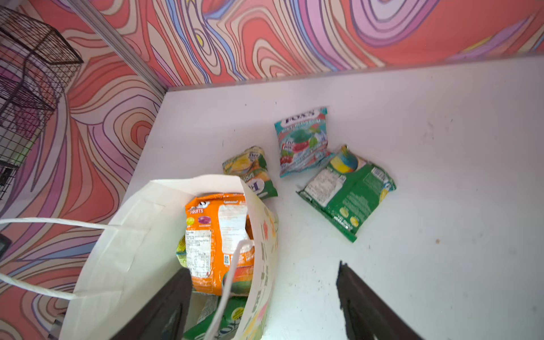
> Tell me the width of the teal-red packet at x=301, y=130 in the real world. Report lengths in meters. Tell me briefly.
I'd say 0.113 meters.
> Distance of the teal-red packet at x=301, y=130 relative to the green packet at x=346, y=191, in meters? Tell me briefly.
Somewhere around 0.167 meters.
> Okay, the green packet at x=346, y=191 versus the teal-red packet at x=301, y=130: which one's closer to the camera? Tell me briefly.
Going with the green packet.
